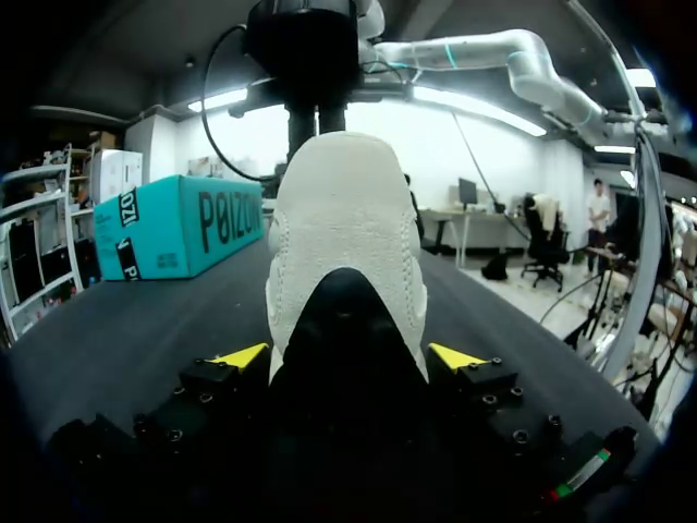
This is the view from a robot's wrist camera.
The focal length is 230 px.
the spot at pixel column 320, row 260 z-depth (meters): 0.09
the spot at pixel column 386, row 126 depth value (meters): 2.85
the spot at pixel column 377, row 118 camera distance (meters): 2.81
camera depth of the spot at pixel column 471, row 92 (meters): 2.24
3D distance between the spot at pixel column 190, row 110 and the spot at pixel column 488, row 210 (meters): 4.93
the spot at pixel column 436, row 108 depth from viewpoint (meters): 2.78
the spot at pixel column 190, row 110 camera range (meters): 2.32
